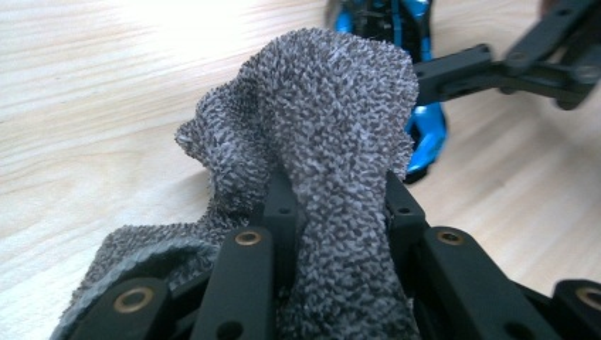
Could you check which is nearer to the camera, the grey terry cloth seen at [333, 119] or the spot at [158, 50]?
The grey terry cloth seen at [333, 119].
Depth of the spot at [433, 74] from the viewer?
134 millimetres.
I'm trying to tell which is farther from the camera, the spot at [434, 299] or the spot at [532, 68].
The spot at [532, 68].
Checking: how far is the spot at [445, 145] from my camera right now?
188 millimetres.
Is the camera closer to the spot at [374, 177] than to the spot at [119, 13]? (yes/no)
Yes.
